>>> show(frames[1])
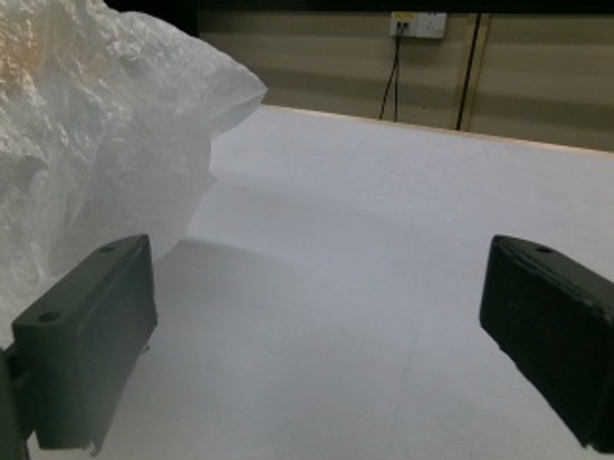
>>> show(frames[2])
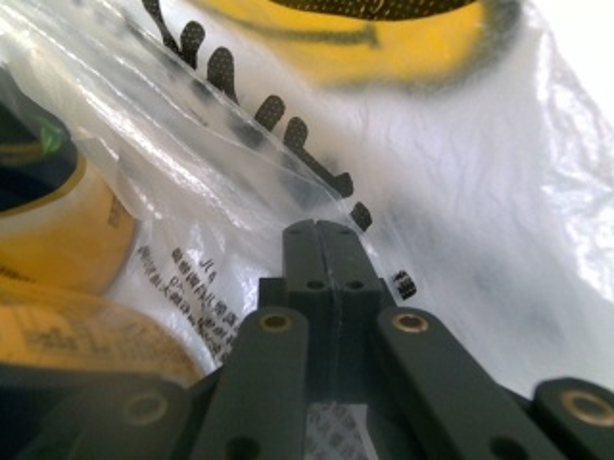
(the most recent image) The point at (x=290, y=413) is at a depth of 5 centimetres.
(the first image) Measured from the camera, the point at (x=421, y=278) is 25 centimetres away.
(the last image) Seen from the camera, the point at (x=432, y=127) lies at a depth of 14 centimetres.
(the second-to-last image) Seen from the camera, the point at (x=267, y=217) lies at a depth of 31 centimetres.
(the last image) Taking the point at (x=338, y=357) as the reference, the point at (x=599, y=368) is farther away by 4 centimetres.
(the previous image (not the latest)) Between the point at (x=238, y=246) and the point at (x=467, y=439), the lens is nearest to the point at (x=467, y=439).
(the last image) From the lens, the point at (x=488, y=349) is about 13 centimetres away.
